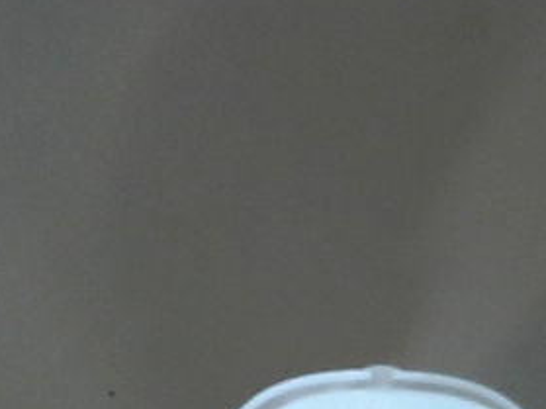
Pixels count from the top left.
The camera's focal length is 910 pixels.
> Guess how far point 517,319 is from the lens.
approx. 20.3 centimeters
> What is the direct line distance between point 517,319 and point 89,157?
approx. 10.2 centimeters
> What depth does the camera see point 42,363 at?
approx. 20.4 centimeters
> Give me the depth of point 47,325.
approx. 20.3 centimeters
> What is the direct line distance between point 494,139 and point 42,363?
approx. 11.2 centimeters
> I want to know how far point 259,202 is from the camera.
approx. 20.1 centimeters
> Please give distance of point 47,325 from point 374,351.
approx. 7.4 centimeters
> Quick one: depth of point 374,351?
approx. 20.6 centimeters
